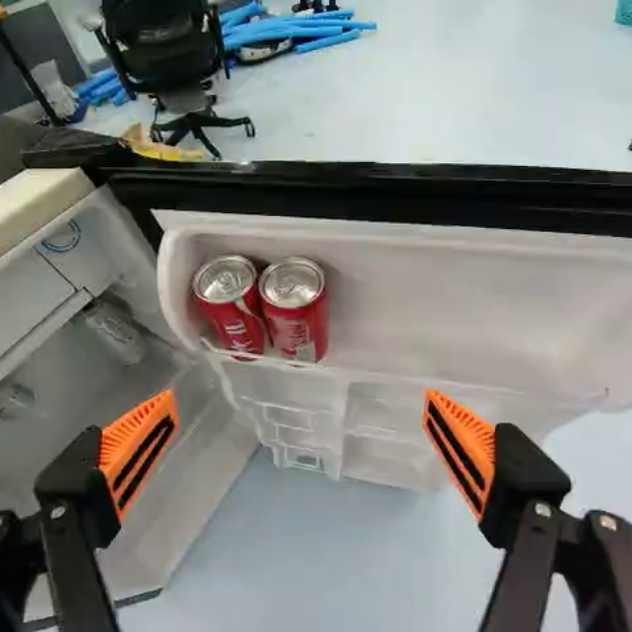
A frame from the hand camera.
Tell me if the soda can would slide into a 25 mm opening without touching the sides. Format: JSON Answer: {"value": false}
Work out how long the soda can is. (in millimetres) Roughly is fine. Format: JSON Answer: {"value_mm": 93}
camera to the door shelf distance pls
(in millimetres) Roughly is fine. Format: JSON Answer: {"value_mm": 271}
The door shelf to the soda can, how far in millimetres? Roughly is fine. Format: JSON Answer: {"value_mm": 152}
